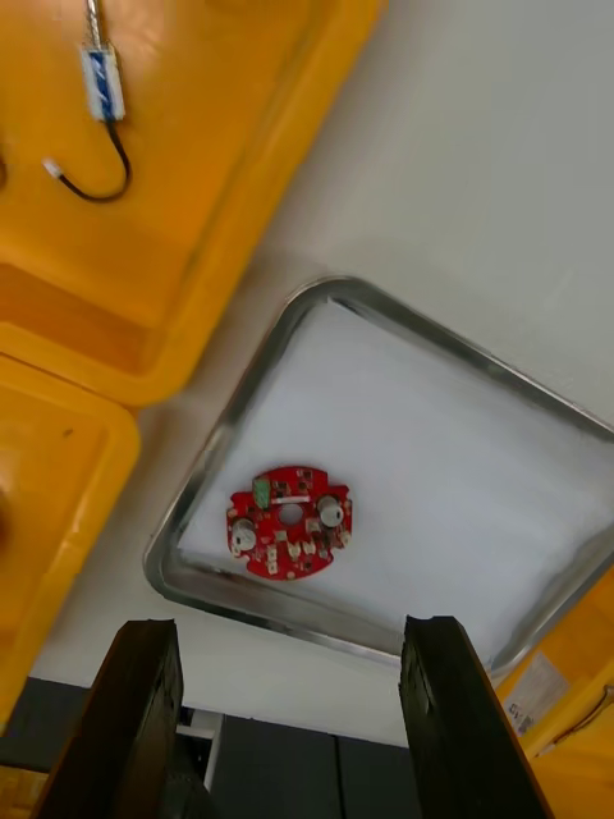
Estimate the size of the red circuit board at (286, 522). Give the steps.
Actual size ≈ 9.2 cm
Edge pixels: (227, 522), (351, 522)
Size in pixels = 351 - 227 = 124 px
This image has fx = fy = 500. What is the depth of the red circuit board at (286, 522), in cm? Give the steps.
Depth = focal length × actual size / size in pixels = 500 × 9.2 / 124 = 37.1 cm
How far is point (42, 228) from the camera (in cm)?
27.2
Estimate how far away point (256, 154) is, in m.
0.227
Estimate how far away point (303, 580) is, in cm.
40.0
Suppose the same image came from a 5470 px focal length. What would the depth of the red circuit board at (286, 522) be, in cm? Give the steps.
Depth = focal length × actual size / size in pixels = 5470 × 9.2 / 124 = 405.8 cm
